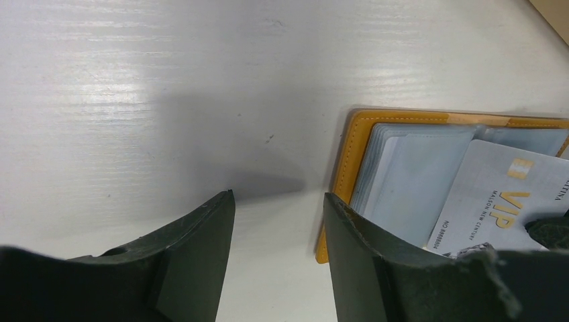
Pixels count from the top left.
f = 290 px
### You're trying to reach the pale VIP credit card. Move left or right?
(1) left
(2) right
(2) right

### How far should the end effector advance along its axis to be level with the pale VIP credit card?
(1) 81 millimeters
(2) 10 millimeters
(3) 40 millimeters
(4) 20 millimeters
(2) 10 millimeters

